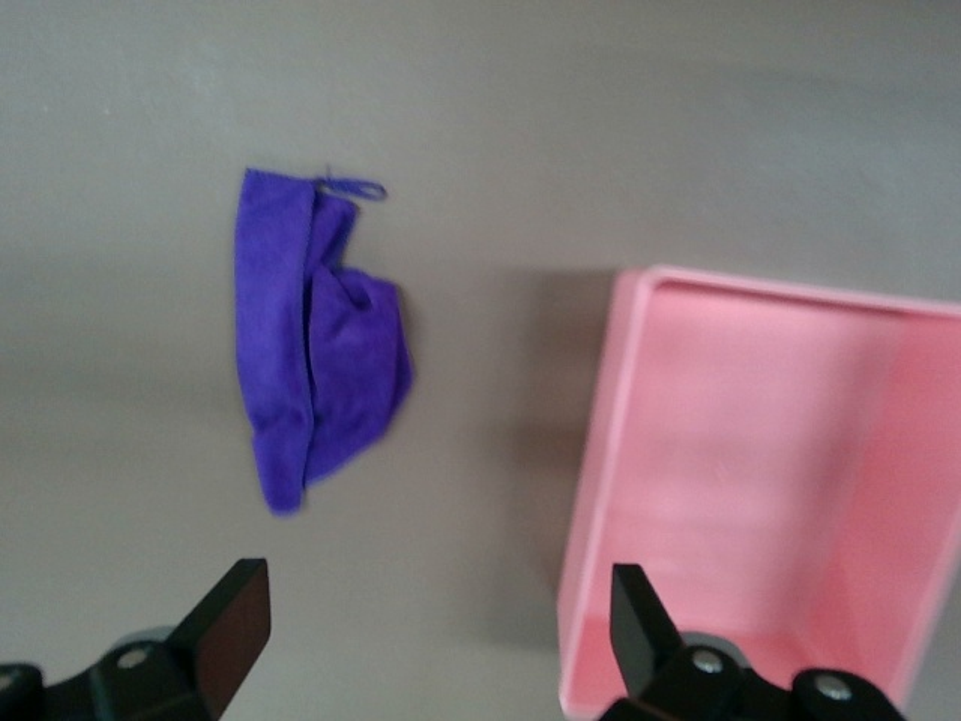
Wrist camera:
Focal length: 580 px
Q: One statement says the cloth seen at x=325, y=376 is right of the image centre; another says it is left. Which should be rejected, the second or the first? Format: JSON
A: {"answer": "the first"}
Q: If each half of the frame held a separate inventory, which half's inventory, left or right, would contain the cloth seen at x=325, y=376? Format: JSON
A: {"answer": "left"}
